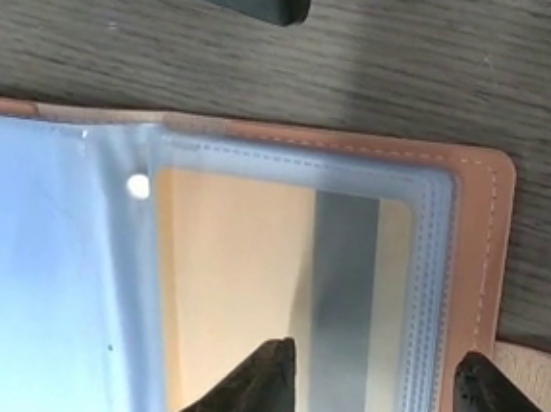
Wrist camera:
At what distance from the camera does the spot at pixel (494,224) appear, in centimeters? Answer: 14.2 cm.
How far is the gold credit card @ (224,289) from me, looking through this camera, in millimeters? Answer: 164 mm.
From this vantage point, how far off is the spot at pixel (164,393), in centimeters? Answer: 17.9 cm.
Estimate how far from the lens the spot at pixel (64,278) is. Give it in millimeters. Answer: 179 mm.
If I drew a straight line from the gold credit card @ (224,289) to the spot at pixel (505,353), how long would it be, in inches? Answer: 2.4 in.
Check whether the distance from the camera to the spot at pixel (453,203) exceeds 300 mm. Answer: Nope.
